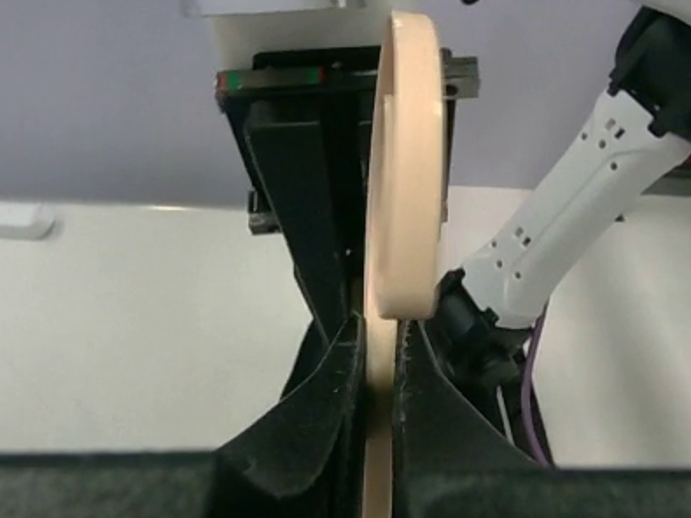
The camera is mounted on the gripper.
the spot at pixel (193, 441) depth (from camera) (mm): 605
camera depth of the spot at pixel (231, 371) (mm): 658
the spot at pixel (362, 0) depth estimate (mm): 155
